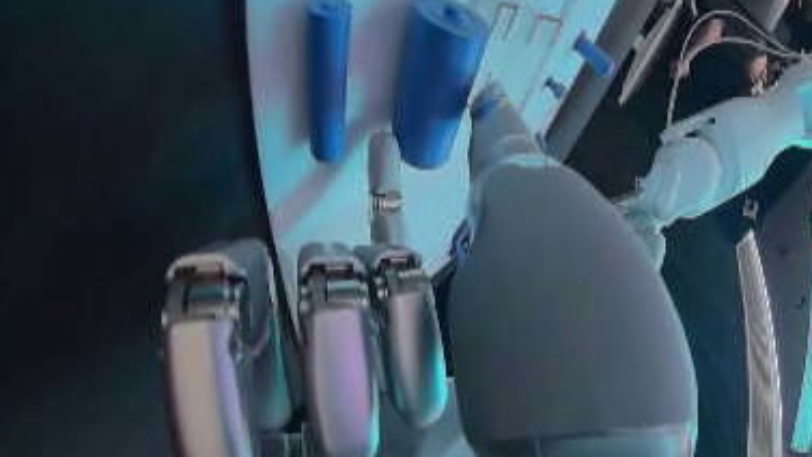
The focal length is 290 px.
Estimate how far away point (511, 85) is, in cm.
19.1
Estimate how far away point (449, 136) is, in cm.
13.1
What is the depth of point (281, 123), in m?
0.098
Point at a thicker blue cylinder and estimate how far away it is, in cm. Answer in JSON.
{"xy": [440, 80], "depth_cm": 10.9}
